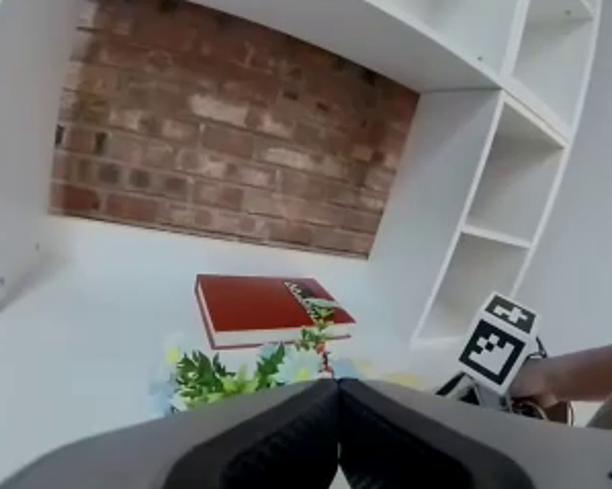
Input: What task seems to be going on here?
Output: Arranging items on a shelf
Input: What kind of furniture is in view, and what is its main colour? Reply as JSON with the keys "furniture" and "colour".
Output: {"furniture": "shelving unit", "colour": "white"}
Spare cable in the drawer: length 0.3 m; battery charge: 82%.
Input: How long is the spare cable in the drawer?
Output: The spare cable is 0.3 m long.
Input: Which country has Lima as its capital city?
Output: Lima is the capital city of Peru.
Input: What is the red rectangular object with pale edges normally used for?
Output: It is a book, which is normally used for reading.
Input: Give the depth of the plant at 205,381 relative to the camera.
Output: The range from the camera to the plant at 205,381 is 20.0 cm.
